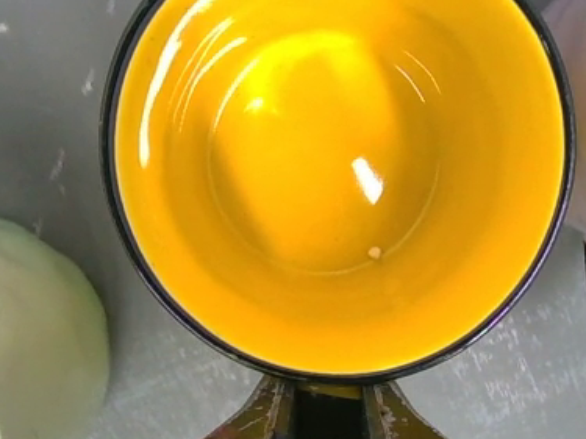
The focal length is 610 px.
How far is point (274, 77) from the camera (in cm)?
13.4
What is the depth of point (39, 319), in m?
0.145
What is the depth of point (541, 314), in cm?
21.4
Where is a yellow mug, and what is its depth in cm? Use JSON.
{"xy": [338, 127], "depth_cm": 14.0}
